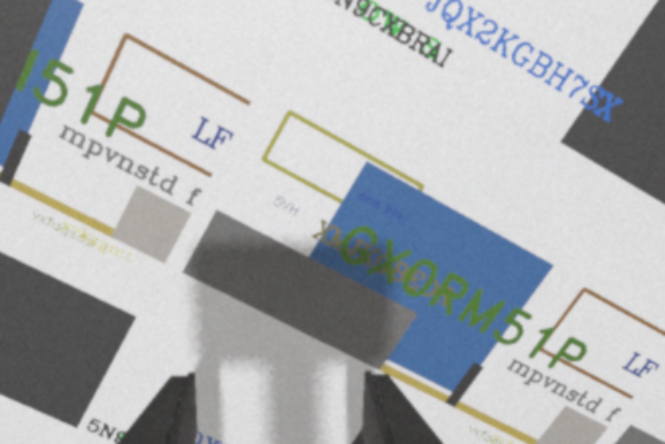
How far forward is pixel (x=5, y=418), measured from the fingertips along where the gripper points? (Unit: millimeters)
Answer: 34 millimeters.
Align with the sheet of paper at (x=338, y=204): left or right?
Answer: Right.
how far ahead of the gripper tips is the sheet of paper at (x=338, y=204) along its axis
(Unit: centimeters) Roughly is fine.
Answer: 3 centimeters.
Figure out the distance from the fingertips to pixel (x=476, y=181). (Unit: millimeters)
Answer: 70 millimeters.
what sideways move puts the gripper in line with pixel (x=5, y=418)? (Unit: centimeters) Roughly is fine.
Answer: Left: 8 centimeters.
